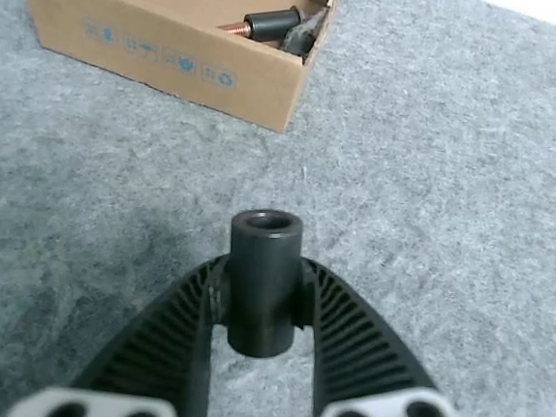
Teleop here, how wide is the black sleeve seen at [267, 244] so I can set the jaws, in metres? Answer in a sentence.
For the black sleeve seen at [267, 244], the width is 0.018 metres.
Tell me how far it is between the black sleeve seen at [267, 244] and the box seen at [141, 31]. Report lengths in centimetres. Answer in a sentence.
The real-world distance between the black sleeve seen at [267, 244] and the box seen at [141, 31] is approximately 16.1 centimetres.
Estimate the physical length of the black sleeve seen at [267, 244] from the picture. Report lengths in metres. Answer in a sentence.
At its longest, the black sleeve seen at [267, 244] measures roughly 0.040 metres.
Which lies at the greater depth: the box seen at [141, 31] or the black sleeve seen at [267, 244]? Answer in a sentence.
Seen from the camera, of the box seen at [141, 31] and the black sleeve seen at [267, 244] the further one is the box.
